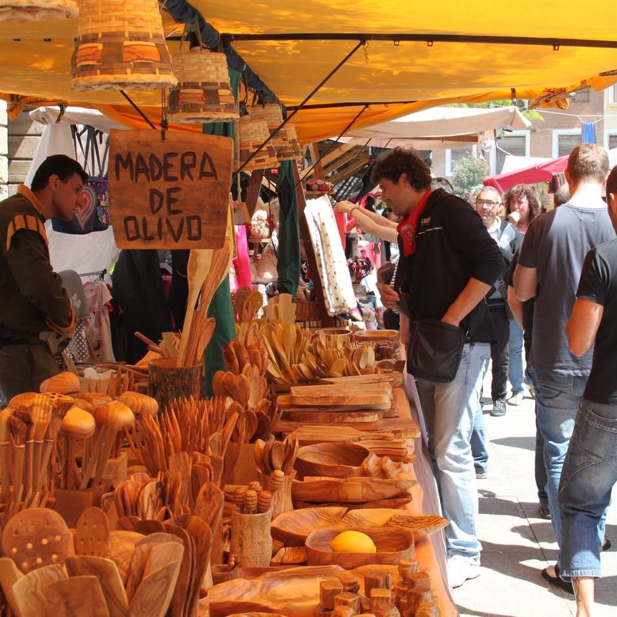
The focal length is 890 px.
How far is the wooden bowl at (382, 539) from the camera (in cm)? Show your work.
Opposite edges: (304, 547), (414, 550)
Physical size ≈ 21.3 cm
Size in pixels = √((414 − 304)² + (550 − 547)²) = 110 px
Distance = focal length × physical size ÷ size in pixels = 890 × 21.3 ÷ 110 = 172.3 cm
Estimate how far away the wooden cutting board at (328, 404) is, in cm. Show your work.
Opposite edges: (279, 401), (392, 401)
Physical size ≈ 34.1 cm
Size in pixels = 392 − 279 = 113 px
Distance = focal length × physical size ÷ size in pixels = 890 × 34.1 ÷ 113 = 268.6 cm
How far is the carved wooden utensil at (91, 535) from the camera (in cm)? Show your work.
Opposite edges: (91, 507), (91, 555)
Physical size ≈ 6.8 cm
Size in pixels = 555 − 507 = 48 px
Distance = focal length × physical size ÷ size in pixels = 890 × 6.8 ÷ 48 = 126.1 cm
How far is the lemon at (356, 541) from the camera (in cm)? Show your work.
Opposite edges: (330, 543), (375, 544)
Physical size ≈ 8.8 cm
Size in pixels = √((375 − 330)² + (544 − 543)²) = 45 px
Distance = focal length × physical size ÷ size in pixels = 890 × 8.8 ÷ 45 = 174.0 cm
